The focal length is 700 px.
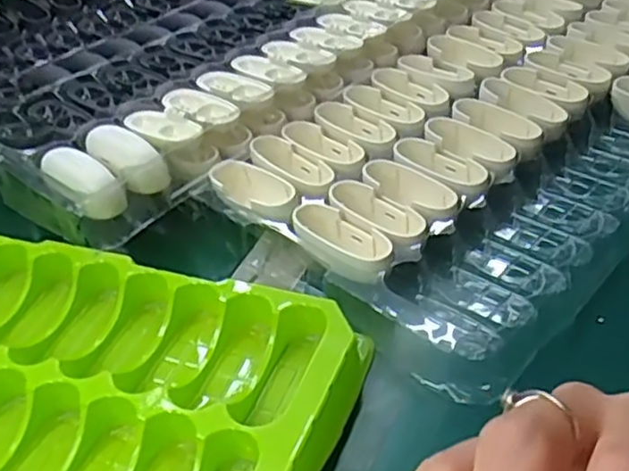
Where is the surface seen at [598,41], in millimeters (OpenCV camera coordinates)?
(228, -156, 545)

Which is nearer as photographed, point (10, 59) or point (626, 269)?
point (626, 269)

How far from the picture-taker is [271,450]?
0.302 meters

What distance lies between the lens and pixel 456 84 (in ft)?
1.677

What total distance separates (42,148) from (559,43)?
39.1cm

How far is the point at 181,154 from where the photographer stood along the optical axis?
464mm

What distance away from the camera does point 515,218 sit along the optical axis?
43.1 cm

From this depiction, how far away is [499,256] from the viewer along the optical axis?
1.338 feet

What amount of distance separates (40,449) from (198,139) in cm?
20.7

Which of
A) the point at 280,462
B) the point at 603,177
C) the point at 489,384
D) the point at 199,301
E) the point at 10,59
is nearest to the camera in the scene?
the point at 280,462

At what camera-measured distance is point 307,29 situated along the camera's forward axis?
1.872ft

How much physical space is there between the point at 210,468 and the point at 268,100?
0.275m

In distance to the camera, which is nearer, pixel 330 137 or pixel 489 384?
pixel 489 384

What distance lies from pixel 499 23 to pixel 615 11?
0.103 metres

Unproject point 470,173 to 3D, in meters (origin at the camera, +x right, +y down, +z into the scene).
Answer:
(0.100, -0.040, 0.442)

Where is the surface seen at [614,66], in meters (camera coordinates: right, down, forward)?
(0.228, -0.129, 0.514)

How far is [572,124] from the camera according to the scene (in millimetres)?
487

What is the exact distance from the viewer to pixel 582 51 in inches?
21.12

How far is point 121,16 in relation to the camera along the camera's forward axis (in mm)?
694

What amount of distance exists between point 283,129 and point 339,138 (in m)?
0.039

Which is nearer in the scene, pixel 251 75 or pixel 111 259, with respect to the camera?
pixel 111 259

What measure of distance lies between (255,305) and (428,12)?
1.128 feet

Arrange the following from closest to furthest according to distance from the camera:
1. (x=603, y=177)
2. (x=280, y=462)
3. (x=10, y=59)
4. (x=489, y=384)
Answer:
(x=280, y=462), (x=489, y=384), (x=603, y=177), (x=10, y=59)
